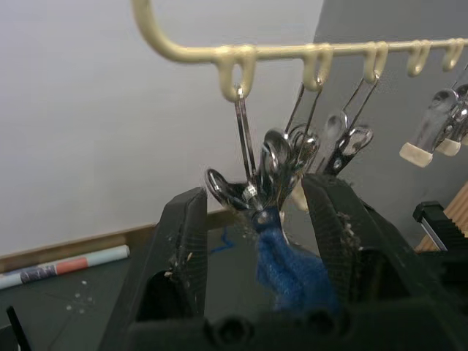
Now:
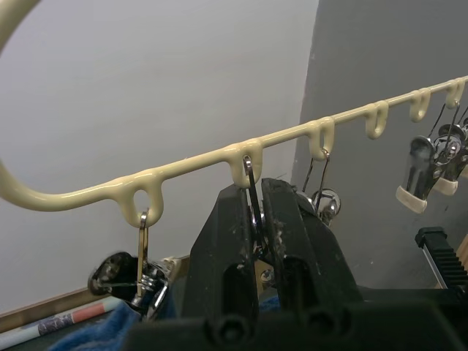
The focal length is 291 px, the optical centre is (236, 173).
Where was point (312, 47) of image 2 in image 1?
[319, 22]
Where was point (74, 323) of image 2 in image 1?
[58, 274]
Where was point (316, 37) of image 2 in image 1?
[325, 12]
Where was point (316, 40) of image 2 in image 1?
[325, 15]
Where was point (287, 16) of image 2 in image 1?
out of view
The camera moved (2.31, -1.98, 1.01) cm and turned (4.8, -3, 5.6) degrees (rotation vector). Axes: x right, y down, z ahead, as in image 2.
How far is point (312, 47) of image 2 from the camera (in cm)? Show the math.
Match in image 1: (319, 22)
Lens distortion: small
Without the rotation = (319, 22) rotated by (-4.8, 3, -5.6) degrees = (318, 42)
Shift in x = 318 - 312 = 6 px, too small to triangulate
Estimated depth: about 87.7 cm
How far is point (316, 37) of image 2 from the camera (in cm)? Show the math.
Match in image 1: (325, 12)
Lens distortion: small
Without the rotation = (325, 12) rotated by (-4.8, 3, -5.6) degrees = (323, 32)
Shift in x = 323 - 316 = 7 px, too small to triangulate
Estimated depth: about 85.4 cm
